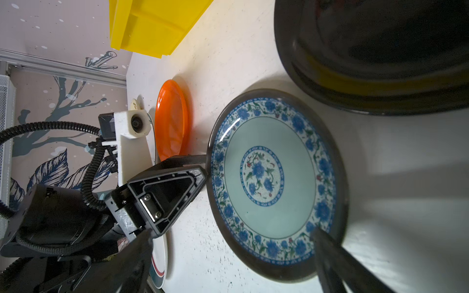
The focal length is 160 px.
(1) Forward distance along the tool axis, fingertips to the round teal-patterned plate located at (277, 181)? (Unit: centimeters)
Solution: ~5.5 cm
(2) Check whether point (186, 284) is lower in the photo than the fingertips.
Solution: yep
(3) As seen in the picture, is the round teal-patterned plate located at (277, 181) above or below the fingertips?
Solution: above
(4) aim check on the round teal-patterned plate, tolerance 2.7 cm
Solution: nope
